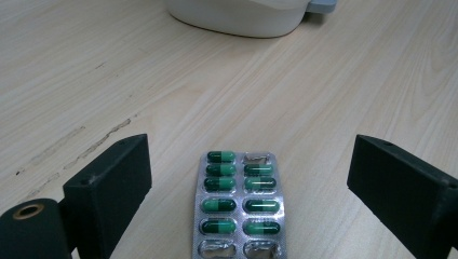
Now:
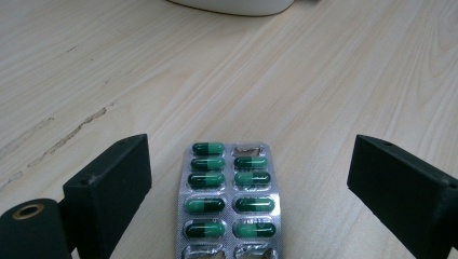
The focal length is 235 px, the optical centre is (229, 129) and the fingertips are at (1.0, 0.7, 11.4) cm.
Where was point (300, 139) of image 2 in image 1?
[303, 150]
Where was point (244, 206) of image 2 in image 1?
[253, 207]
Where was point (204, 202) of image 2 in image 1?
[218, 202]
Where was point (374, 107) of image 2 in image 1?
[370, 122]
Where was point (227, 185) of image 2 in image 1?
[238, 189]
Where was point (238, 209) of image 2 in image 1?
[247, 210]
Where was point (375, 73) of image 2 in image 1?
[372, 91]
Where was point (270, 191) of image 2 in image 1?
[276, 195]
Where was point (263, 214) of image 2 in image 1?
[269, 214]
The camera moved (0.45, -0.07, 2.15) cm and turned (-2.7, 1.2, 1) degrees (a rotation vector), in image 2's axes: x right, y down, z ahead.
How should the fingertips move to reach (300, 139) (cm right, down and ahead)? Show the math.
In image 1: (303, 150)
Lens distortion: small
Without the rotation = (303, 150) rotated by (2.7, -1.2, -1) degrees = (298, 138)
Disparity in x = 298 - 300 = -2 px, too small to triangulate
Estimated depth ~ 17.1 cm
Right of the camera = (x - centre x) * depth / focal length = (300 - 229) * 17.1 / 235 = 5.2 cm
Down from the camera = (y - centre y) * depth / focal length = (139 - 129) * 17.1 / 235 = 0.7 cm
Offset = (right, down, depth) - fingertips = (5.2, 0.7, 17.1) - (1.0, 0.7, 11.4) = (4.2, 0.0, 5.7) cm
If I closed now, would that point be between the fingertips? no
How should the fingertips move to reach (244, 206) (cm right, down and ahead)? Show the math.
In image 1: (253, 207)
Lens distortion: small
Without the rotation = (253, 207) rotated by (2.7, -1.2, -1) degrees = (249, 194)
Disparity in y = 194 - 206 = -12 px
Pixels from centre = 194 - 129 = 65 px
Depth = (focal length * move down - pixels from centre * move ahead) / disparity = (235 * (-0.07) - 65 * 2.15) / (-12) = (-16.45 - 139.75) / (-12) = -156.2 / (-12) = 13.0 cm
Right of the camera = (x - centre x) * depth / focal length = (244 - 229) * 13.0 / 235 = 0.8 cm
Down from the camera = (y - centre y) * depth / focal length = (206 - 129) * 13.0 / 235 = 4.3 cm
Offset = (right, down, depth) - fingertips = (0.8, 4.3, 13.0) - (1.0, 0.7, 11.4) = (-0.2, 3.6, 1.6) cm
If I closed now, would that point be between the fingertips? no
